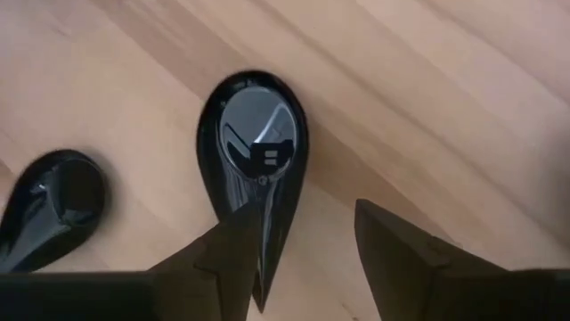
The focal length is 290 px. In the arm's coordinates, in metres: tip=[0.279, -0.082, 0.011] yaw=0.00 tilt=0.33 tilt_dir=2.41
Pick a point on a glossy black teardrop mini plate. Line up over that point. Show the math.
Glossy black teardrop mini plate: pixel (252, 144)
Where the gripper would land: (320, 195)
Gap right in the picture: about -0.027 m
Gap up in the picture: about 0.024 m
Picture right, in the arm's axes = (cos(yaw), sin(yaw)) = (cos(0.00), sin(0.00)) = (1.000, 0.000)
Picture up, in the arm's axes = (-sin(yaw), cos(yaw)) = (0.000, 1.000)
Move = gap right * picture right + gap up * picture up = -0.027 * (1.000, 0.000) + 0.024 * (0.000, 1.000) = (-0.027, 0.024) m
New position = tip + move = (0.279, -0.082) + (-0.027, 0.024) = (0.252, -0.058) m
Length of the move = sqrt((-0.027)^2 + 0.024^2) = 0.036 m
Lined up to begin with (within 0.02 m)? 0.036 >= 0.02, so no
